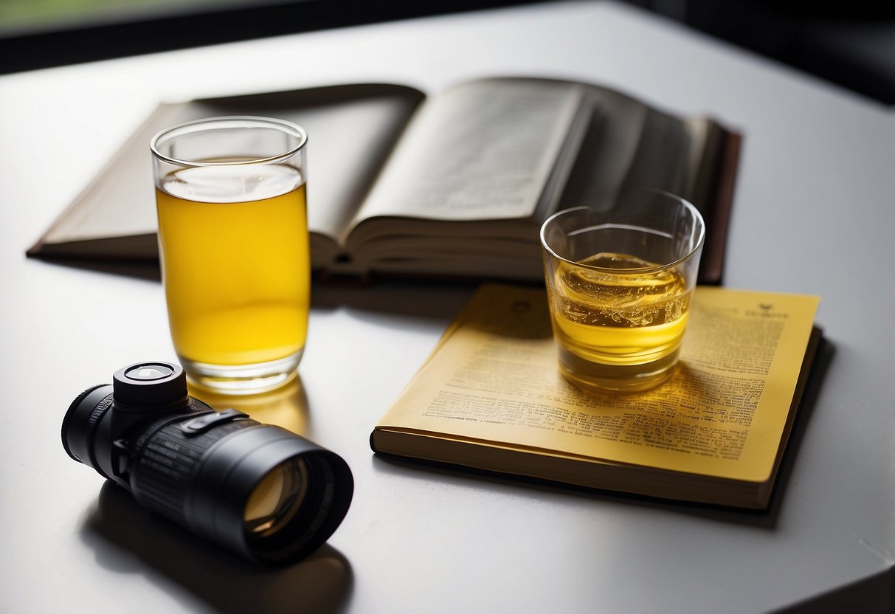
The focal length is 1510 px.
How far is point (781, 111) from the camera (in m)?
1.10
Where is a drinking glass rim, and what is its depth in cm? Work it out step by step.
Location: (631, 268)
Edge pixels: (543, 247), (705, 236)
Apparent size = √((705 - 543)² + (247 - 236)²) = 162 px
Real size ≈ 7.7 cm
Distance = focal length · real size / apparent size = 1510 · 7.7 / 162 = 71.8 cm
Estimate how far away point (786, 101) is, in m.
1.11
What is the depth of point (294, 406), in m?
0.73
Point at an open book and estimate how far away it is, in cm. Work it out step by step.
Location: (432, 173)
Edge pixels: (50, 227), (738, 152)
Apparent size = √((738 - 50)² + (227 - 152)²) = 692 px
Real size ≈ 41.7 cm
Distance = focal length · real size / apparent size = 1510 · 41.7 / 692 = 91.0 cm
